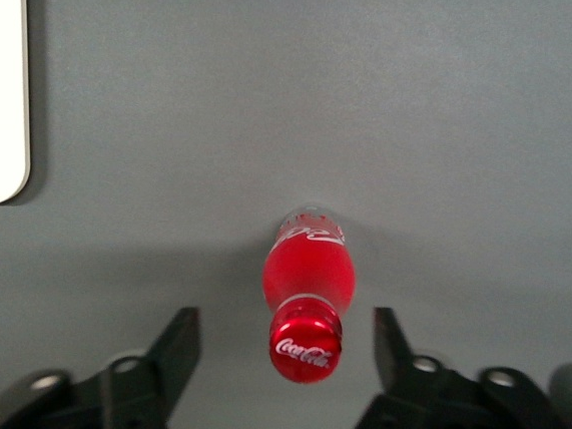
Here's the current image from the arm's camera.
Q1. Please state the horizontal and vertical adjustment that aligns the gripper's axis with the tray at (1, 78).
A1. Left 23.5 centimeters / up 12.1 centimeters

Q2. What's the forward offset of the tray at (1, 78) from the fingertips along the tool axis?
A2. 16.7 centimeters

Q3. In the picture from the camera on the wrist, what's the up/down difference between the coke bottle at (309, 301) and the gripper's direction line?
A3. Up 0.8 centimeters

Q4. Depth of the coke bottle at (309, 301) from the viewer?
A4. 15.6 centimeters

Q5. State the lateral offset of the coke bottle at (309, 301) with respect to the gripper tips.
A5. Right 1.1 centimeters

